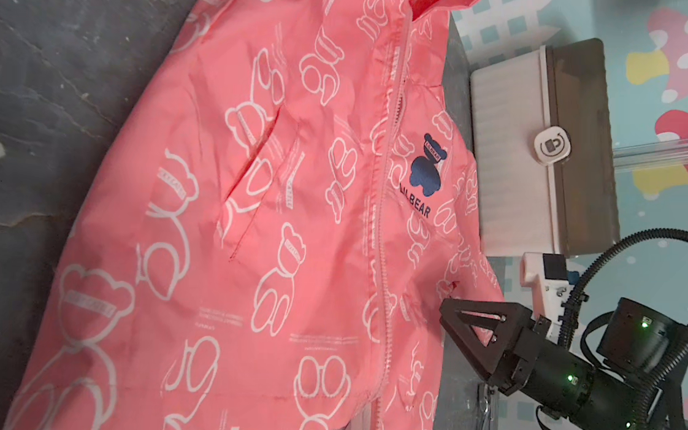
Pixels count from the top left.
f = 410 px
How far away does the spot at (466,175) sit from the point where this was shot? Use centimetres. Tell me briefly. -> Along the camera's viewing axis, the spot at (466,175) is 54.6 cm out.
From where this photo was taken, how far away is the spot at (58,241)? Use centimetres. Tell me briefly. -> From where the picture was taken, the spot at (58,241) is about 18.5 cm away.
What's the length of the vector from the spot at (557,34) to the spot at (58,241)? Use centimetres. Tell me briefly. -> Straight-line distance, the spot at (557,34) to the spot at (58,241): 77.1 cm.
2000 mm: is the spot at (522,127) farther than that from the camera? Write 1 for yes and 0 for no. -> 0
